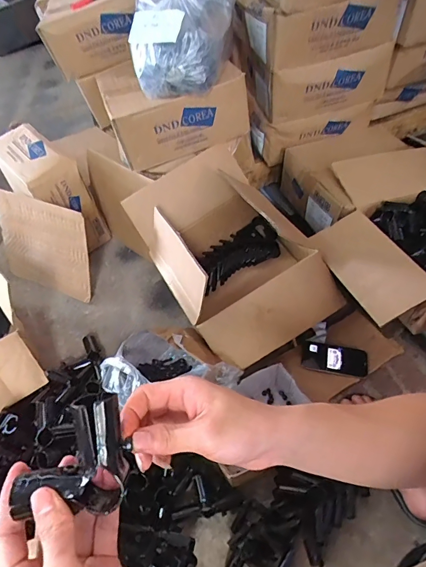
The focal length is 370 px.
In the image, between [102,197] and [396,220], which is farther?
[102,197]

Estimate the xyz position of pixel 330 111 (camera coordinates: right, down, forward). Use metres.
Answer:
(0.298, -0.437, 0.957)

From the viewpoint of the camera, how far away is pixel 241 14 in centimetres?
95.7

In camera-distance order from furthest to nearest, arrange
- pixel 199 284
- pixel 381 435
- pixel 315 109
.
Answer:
pixel 315 109, pixel 199 284, pixel 381 435

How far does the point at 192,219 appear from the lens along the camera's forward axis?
1.006 metres

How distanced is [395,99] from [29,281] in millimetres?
1144

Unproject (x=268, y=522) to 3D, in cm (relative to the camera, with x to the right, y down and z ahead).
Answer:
(9.6, 41.4, 63.6)

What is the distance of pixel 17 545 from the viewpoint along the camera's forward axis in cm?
26.2

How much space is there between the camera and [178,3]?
0.820m

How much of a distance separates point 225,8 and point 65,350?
0.895 metres

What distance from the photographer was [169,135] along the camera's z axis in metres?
0.909

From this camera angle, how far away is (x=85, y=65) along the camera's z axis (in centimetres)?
104.1

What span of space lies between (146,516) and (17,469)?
0.450 m

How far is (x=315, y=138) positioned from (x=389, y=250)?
16.11 inches

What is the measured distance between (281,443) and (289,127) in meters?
0.894

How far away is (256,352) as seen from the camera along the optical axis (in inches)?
31.22

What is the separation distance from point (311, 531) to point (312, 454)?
41.7 centimetres

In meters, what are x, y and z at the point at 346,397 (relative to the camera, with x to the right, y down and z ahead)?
(0.283, 0.243, 0.787)

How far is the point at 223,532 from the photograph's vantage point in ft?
2.192

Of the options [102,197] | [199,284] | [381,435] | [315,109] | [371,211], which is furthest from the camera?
[102,197]

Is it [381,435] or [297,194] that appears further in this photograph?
[297,194]

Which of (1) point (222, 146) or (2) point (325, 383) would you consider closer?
(2) point (325, 383)

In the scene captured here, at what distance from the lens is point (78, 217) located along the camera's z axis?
2.997 ft
